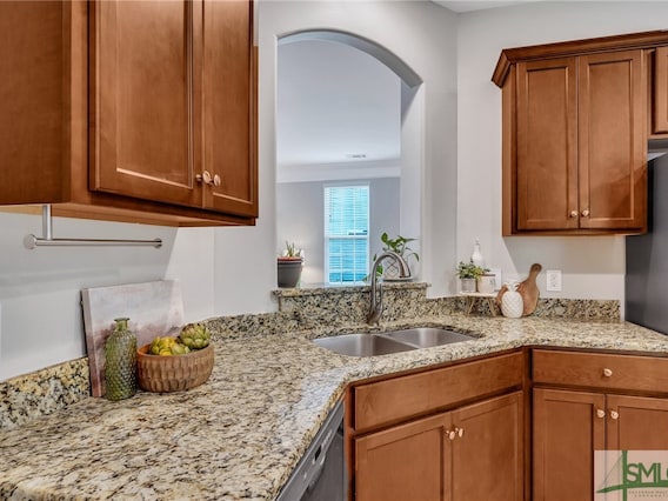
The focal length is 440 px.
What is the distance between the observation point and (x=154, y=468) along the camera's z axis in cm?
79

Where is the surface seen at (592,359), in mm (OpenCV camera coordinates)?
(1093, 461, 1852)

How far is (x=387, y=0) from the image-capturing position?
238 centimetres

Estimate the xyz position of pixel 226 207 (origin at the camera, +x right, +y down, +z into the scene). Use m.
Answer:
(-0.30, -0.12, 1.24)

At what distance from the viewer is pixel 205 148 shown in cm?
112

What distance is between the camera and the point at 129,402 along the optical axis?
3.70 ft

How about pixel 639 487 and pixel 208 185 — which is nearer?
pixel 208 185

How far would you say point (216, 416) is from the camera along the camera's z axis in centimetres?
103

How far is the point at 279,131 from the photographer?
5438 millimetres

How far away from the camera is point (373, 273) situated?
2.17 metres

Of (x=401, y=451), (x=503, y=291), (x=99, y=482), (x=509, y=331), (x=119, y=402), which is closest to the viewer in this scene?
(x=99, y=482)

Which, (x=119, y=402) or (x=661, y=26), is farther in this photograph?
(x=661, y=26)

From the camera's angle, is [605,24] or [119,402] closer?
[119,402]

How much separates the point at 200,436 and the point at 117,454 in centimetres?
16

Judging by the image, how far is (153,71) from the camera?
3.09 feet

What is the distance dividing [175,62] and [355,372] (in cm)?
101

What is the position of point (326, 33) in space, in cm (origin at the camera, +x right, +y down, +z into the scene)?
(-4, -108, 220)

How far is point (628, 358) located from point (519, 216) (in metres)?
0.82

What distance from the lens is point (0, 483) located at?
0.75 meters

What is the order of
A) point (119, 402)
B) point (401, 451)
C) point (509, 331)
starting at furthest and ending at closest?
point (509, 331)
point (401, 451)
point (119, 402)

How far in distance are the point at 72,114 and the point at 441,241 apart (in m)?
2.11

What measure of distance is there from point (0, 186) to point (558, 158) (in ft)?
7.33

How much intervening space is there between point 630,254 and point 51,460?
8.52ft
